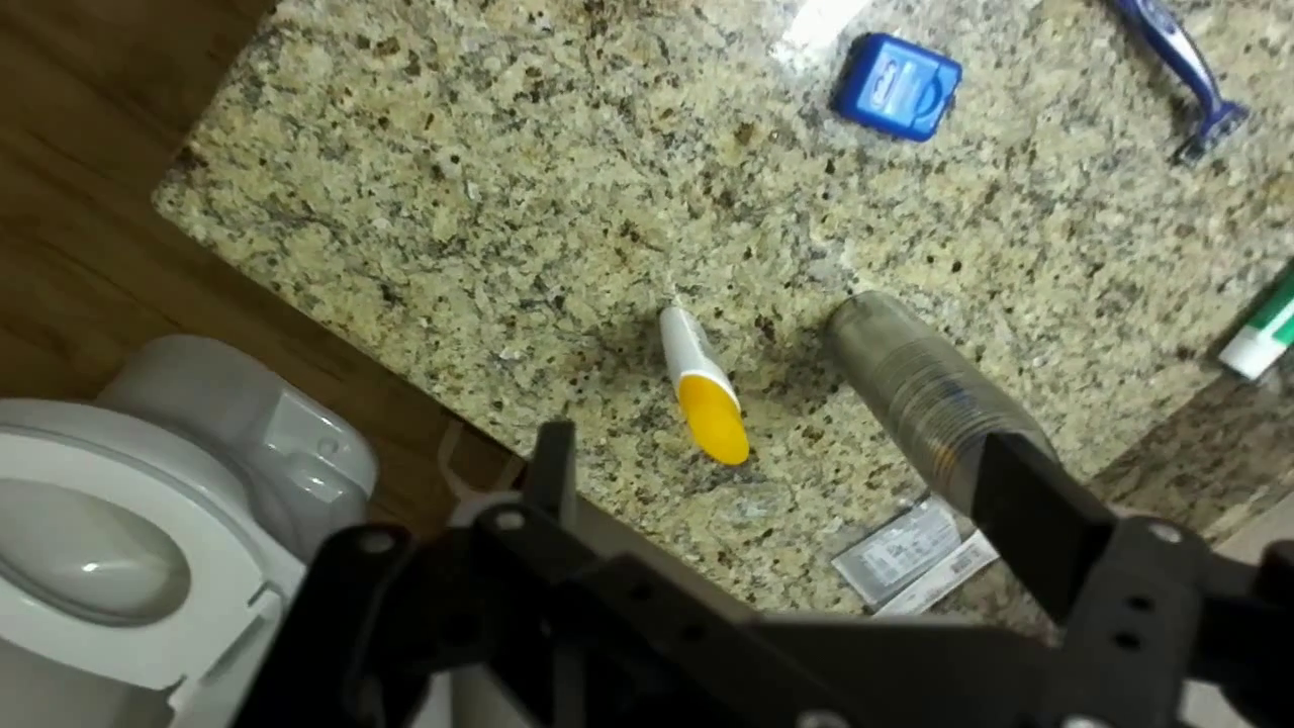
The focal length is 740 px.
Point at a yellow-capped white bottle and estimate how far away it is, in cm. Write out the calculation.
Pixel: (708, 397)
Opposite edges: (677, 395), (725, 377)
Span in the image = sqrt((725 - 677)^2 + (395 - 377)^2) = 51 px
Actual span ≈ 2.4 cm
Distance from the camera = focal length * actual span / span in the image = 740 * 2.4 / 51 = 34.8 cm
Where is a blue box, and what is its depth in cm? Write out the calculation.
Pixel: (901, 82)
Opposite edges: (846, 68), (947, 106)
Span in the image = sqrt((947 - 846)^2 + (106 - 68)^2) = 108 px
Actual span ≈ 5.5 cm
Distance from the camera = focal length * actual span / span in the image = 740 * 5.5 / 108 = 37.7 cm
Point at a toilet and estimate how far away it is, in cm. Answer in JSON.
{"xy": [182, 483], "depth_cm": 96.4}
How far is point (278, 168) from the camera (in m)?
0.37
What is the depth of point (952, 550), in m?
0.52
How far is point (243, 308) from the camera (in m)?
1.32
